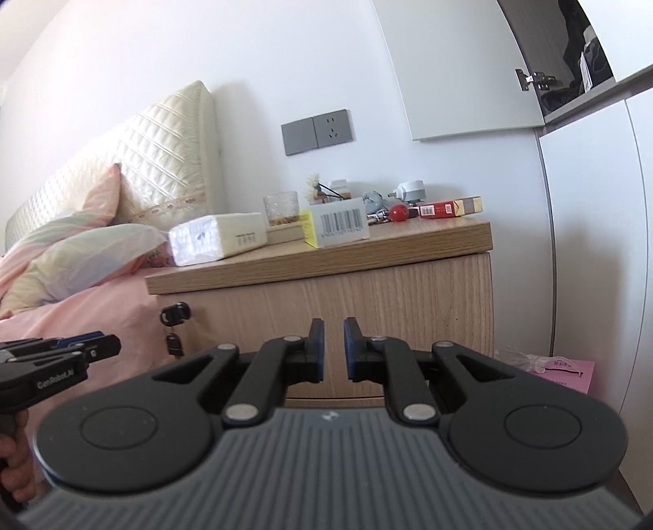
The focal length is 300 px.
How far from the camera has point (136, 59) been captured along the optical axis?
31.58 inches

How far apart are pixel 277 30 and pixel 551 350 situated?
1.21 meters

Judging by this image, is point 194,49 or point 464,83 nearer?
point 464,83

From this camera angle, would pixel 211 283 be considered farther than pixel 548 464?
Yes

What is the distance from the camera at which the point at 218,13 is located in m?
0.72

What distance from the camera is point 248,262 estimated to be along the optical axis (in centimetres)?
30.3

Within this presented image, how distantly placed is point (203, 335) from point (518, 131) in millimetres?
792

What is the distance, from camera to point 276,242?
19.80 inches

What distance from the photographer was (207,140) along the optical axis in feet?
2.38

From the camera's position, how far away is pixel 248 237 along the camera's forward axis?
43.9cm

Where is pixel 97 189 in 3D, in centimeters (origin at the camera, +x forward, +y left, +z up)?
(67.2, 67.5, 18.2)

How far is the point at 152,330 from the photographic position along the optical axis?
1.439 ft

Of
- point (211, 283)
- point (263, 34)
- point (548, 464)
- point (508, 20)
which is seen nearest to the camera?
point (548, 464)

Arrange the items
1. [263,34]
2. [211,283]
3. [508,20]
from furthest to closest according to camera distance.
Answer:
[263,34]
[508,20]
[211,283]

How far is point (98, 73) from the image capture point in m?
0.85

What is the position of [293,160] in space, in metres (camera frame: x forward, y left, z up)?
(0.751, 0.097, 0.238)

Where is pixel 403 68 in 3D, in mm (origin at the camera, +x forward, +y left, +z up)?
(634, -178, 454)

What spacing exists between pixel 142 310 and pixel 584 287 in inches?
34.45

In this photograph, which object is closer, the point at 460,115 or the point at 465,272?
the point at 465,272

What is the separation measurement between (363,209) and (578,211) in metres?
0.54

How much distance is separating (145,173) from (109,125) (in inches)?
18.76

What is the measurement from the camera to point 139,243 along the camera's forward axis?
50.9 centimetres

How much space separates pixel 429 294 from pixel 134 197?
31.43 inches
